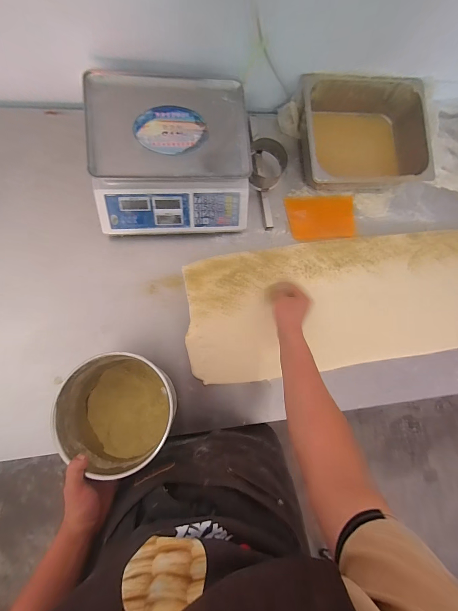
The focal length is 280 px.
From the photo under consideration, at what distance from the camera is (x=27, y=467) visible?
1.33 meters

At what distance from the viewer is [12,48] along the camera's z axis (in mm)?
1264

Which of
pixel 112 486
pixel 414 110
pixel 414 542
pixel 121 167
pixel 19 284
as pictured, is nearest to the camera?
pixel 414 542

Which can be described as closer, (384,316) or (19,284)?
(19,284)

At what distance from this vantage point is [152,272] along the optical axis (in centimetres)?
73.4

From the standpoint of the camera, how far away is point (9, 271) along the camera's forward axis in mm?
658

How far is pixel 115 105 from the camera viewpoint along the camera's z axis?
59.4 cm

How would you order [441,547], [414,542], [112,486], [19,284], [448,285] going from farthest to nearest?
[441,547] → [448,285] → [19,284] → [112,486] → [414,542]

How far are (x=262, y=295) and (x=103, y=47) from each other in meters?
1.57

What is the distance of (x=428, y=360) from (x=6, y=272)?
3.572ft

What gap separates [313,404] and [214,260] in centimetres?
39.7

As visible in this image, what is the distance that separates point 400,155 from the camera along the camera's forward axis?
77.5cm

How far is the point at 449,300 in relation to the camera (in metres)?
0.82

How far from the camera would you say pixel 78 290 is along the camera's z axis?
27.34 inches

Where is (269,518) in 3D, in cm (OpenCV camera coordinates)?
(5.8, 30.8, 40.5)

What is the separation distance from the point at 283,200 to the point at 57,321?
64.7 cm

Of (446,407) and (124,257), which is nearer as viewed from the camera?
(124,257)

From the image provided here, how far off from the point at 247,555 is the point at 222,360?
40.1 centimetres

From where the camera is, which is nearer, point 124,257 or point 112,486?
point 112,486

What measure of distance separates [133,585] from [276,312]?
1.499 feet

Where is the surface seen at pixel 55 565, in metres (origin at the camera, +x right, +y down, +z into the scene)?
(-0.238, 0.357, 0.385)

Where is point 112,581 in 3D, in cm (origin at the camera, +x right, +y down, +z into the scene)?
(-10.8, 25.7, 26.0)

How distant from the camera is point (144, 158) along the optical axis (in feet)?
1.95
